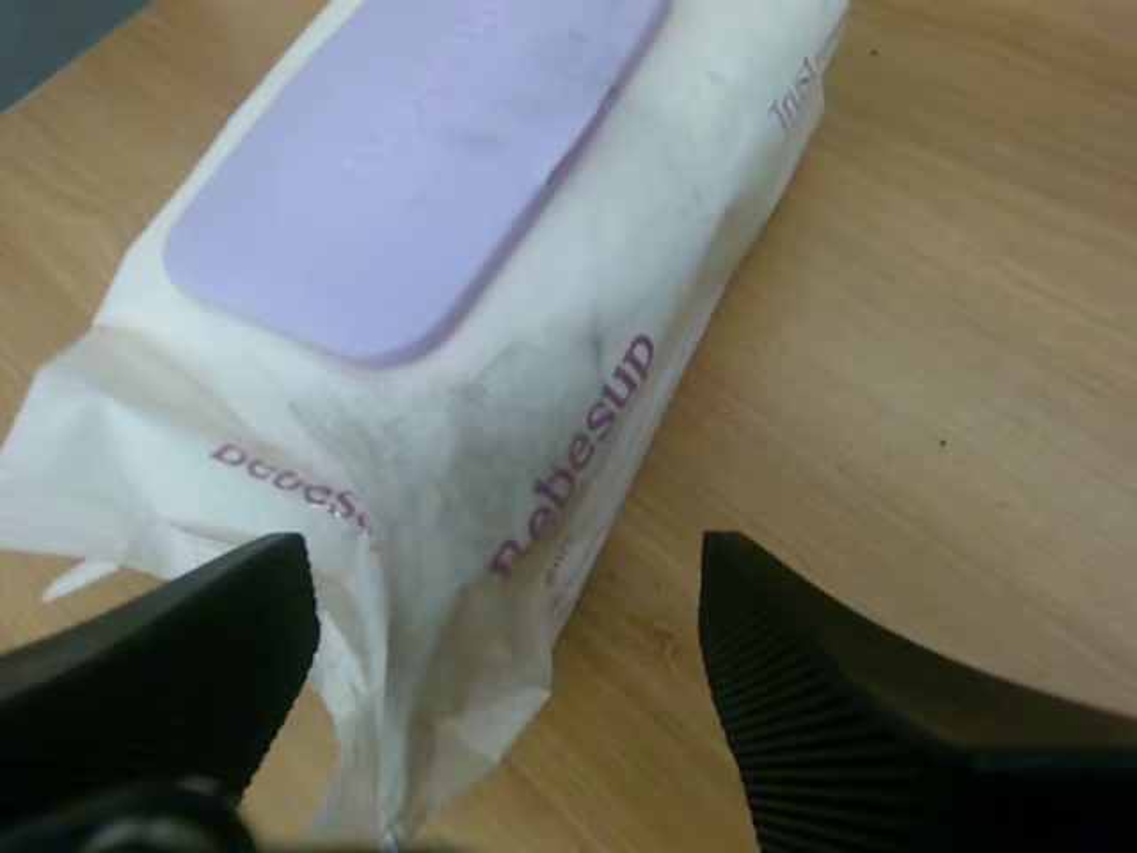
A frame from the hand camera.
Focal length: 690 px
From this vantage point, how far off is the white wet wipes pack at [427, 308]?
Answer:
By my estimate, the white wet wipes pack at [427, 308] is 11.3 cm from the camera.
